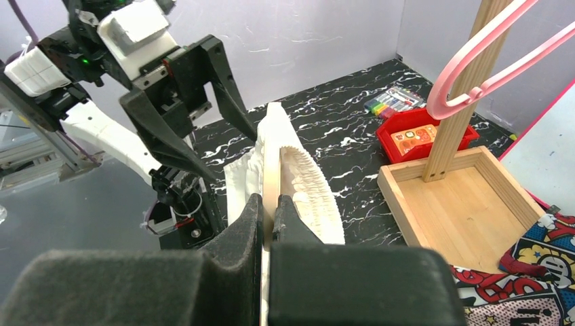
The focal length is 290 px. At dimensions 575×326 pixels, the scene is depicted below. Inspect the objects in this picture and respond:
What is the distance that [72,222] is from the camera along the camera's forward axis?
676mm

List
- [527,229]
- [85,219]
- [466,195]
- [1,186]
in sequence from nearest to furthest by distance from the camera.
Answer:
[527,229]
[466,195]
[85,219]
[1,186]

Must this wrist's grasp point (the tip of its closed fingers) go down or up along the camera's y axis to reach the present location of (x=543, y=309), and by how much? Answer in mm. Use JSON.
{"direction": "down", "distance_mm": 169}

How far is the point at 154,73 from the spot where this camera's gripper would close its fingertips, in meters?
0.20

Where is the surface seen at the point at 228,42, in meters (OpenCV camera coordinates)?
(-0.155, -0.320, 0.761)

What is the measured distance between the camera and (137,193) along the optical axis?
71.3 cm

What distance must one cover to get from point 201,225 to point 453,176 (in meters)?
0.55

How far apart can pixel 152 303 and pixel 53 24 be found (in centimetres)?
79.6

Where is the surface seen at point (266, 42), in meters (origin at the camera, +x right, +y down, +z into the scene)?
(-0.058, -0.337, 0.801)

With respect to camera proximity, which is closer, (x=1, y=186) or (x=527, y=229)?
(x=527, y=229)

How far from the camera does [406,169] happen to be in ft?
2.03

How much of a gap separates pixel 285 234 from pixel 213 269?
0.05 m

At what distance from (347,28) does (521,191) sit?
0.62m

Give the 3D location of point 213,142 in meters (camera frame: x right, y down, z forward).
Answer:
(-0.202, -0.062, 0.796)

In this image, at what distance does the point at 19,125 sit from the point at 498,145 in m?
1.34

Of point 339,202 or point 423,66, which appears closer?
point 339,202

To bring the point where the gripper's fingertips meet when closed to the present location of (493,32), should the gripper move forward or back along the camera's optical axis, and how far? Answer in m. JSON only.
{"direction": "forward", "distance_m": 0.060}

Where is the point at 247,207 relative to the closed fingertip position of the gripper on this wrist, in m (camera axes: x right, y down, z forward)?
(-0.009, -0.001, -0.028)

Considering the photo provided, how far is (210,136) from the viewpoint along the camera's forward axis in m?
0.82

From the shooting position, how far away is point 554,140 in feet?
1.82

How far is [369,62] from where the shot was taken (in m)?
0.99

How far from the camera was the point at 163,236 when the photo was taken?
0.62m

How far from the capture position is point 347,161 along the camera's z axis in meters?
0.70

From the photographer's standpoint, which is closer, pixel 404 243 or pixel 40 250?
pixel 404 243

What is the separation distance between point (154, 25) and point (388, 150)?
555mm

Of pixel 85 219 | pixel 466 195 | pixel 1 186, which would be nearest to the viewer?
pixel 466 195

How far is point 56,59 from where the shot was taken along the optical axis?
364mm
